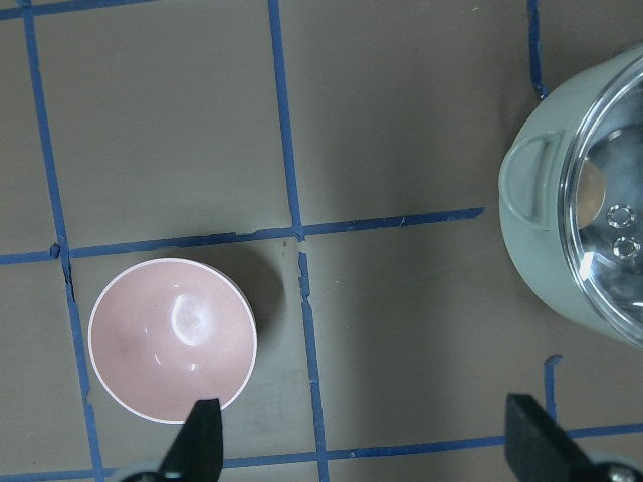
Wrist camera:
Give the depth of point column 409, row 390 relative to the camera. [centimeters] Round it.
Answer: about 48 centimeters
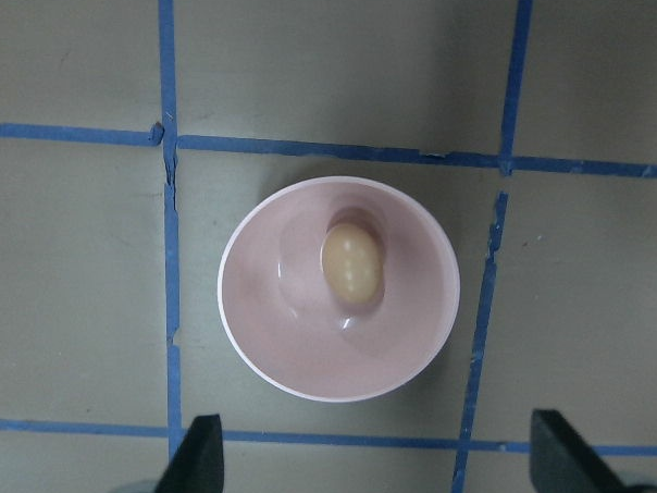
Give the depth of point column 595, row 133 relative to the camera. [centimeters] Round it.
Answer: about 35 centimeters
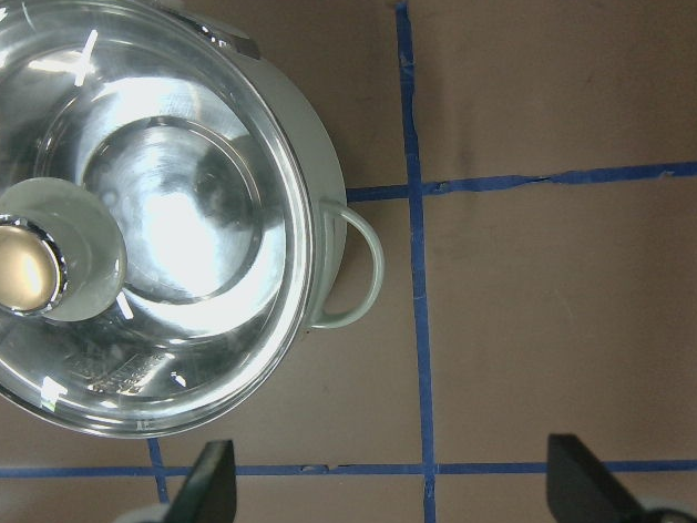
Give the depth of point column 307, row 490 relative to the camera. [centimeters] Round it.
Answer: about 45 centimeters
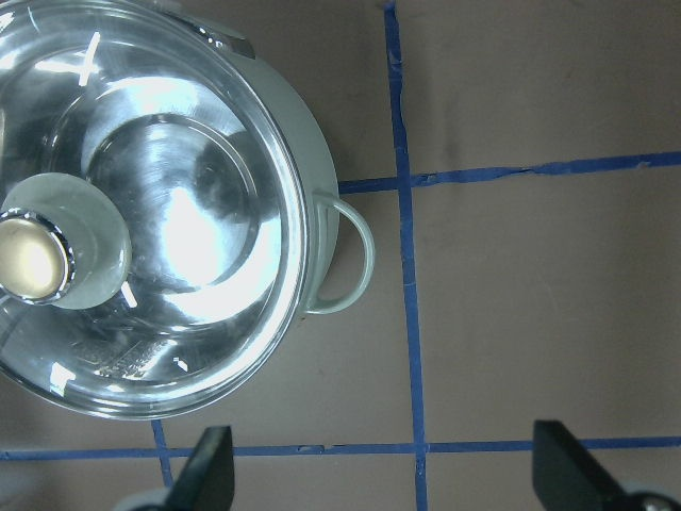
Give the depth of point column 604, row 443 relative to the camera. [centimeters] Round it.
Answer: about 42 centimeters
